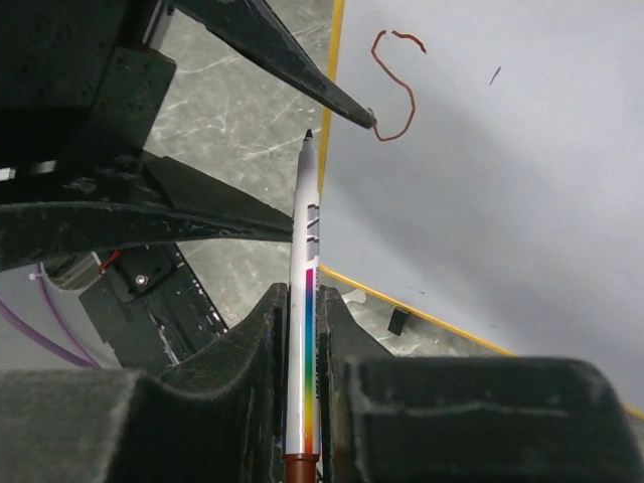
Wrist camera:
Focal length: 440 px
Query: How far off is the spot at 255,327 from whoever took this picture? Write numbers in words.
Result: Ten centimetres
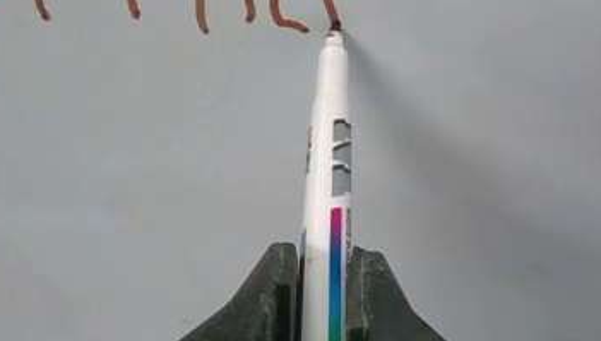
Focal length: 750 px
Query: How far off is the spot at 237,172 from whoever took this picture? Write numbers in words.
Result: Twenty-four centimetres
